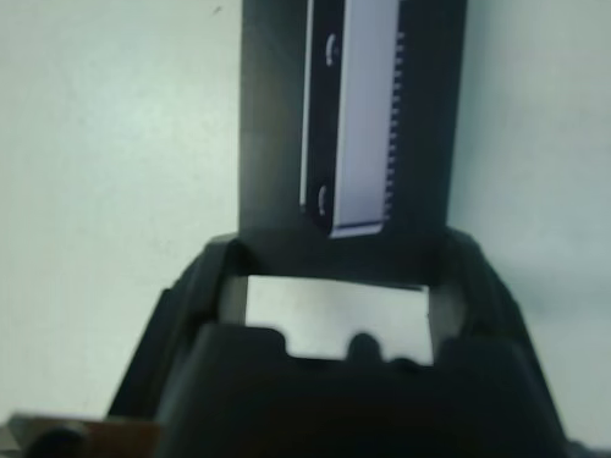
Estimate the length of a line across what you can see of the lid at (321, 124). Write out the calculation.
Real size ≈ 5.7 cm
Edges: (241, 122), (453, 128)
Apparent size = √((453 - 241)² + (128 - 122)²) = 212 px
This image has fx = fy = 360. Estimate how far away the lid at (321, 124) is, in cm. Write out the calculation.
Depth = focal length · real size / apparent size = 360 · 5.7 / 212 = 9.7 cm
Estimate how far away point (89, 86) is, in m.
0.14
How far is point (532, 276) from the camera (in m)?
0.14
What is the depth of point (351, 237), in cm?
10.0
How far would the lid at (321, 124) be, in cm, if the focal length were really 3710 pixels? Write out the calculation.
Depth = focal length · real size / apparent size = 3710 · 5.7 / 212 = 99.8 cm
